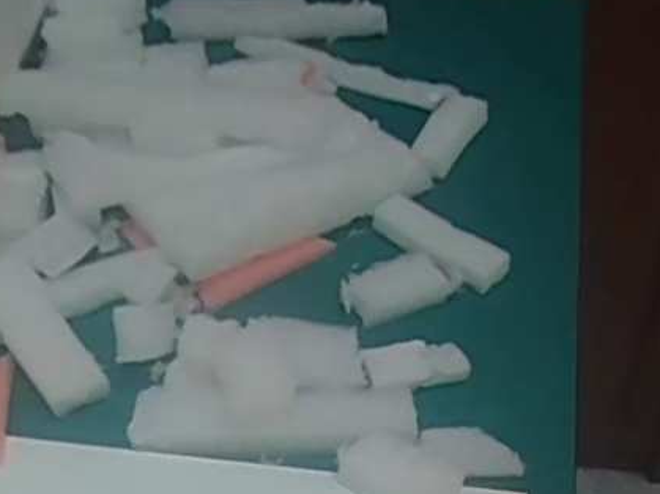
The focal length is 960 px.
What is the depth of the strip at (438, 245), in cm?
56.6
